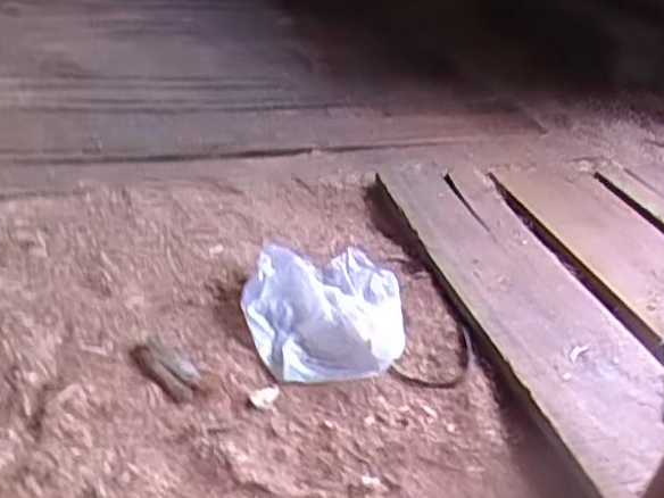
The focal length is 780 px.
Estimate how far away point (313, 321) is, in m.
0.965
